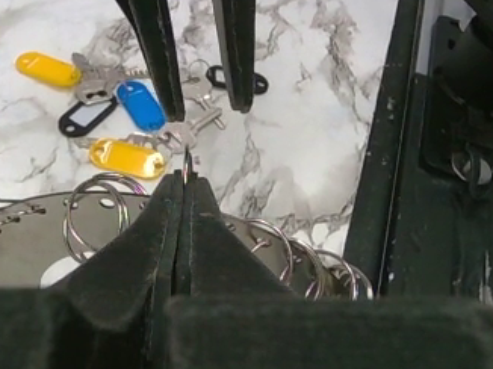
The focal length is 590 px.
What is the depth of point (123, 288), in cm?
8.1
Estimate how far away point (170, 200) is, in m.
0.128
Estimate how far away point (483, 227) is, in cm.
39.8
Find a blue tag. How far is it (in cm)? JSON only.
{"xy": [135, 96], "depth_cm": 41.6}
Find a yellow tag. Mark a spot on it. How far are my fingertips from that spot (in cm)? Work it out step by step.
Where the fingertips would meet: pixel (185, 192), depth ≈ 14.9 cm
Yellow tag: pixel (50, 71), depth ≈ 41.4 cm
Forward = object depth − fingertip depth = 41.4 − 14.9 = 26.5 cm
Right of the fingertips ≈ -10.6 cm
Down from the fingertips ≈ -5.1 cm
Straight-line distance = √(forward² + right² + down²) = √(26.5² + (-10.6)² + (-5.1)²) = 29.0 cm
